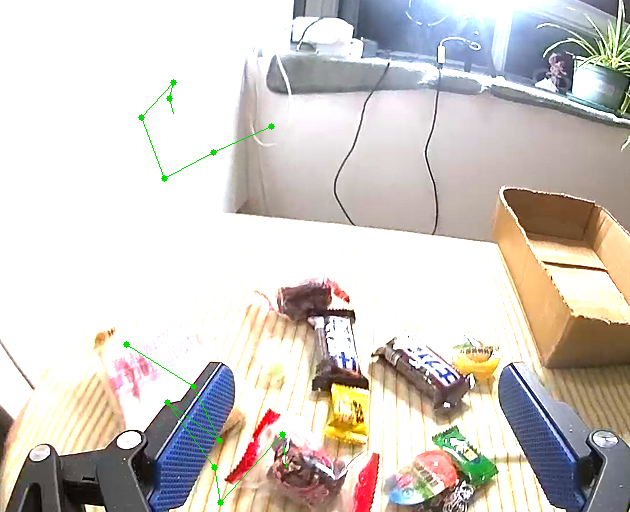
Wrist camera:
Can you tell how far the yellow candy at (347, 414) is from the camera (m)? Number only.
0.211
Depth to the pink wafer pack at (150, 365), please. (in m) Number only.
0.214
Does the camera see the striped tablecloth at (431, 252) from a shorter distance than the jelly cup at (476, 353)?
Nope
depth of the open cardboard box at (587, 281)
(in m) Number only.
0.342
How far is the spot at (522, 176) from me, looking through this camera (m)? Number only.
0.644
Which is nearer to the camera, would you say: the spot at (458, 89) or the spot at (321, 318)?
spot at (321, 318)
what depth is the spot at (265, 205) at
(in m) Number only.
0.790
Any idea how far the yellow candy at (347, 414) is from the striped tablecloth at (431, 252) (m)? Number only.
0.242
